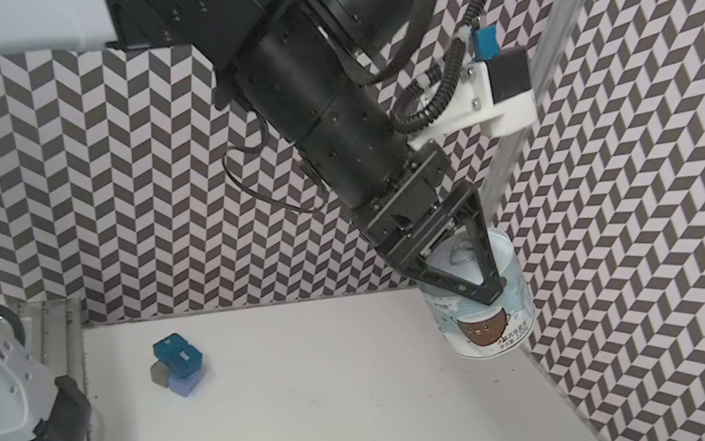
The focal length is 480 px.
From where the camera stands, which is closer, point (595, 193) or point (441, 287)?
point (441, 287)

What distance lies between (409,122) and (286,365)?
496 millimetres

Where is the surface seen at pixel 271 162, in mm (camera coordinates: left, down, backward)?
(120, -75, -732)

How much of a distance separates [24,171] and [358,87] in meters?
0.52

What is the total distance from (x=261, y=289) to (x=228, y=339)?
0.14m

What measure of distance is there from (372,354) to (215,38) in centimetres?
59.4

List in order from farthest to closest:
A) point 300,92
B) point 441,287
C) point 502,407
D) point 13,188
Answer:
point 502,407, point 13,188, point 441,287, point 300,92

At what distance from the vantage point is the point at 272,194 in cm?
75.9

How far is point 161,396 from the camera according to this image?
0.60m

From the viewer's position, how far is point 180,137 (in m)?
0.66

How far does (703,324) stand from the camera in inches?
24.13

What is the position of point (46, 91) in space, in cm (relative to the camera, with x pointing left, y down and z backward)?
(35.6, -13.5, -57.6)

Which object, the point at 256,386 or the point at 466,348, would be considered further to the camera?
the point at 256,386

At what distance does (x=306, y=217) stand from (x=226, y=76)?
53.0cm

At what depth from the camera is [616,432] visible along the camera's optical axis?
70.2 centimetres

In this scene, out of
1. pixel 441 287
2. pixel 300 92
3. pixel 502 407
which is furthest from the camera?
pixel 502 407

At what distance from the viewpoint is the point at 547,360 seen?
2.690ft

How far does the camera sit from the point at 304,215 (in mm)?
803

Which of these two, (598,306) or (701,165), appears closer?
(701,165)

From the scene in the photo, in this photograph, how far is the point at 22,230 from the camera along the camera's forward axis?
630 millimetres

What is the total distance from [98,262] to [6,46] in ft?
1.66

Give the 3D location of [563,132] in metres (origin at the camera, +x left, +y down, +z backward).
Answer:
(-0.343, -0.127, -0.822)

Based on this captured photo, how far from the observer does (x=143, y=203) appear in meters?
0.68
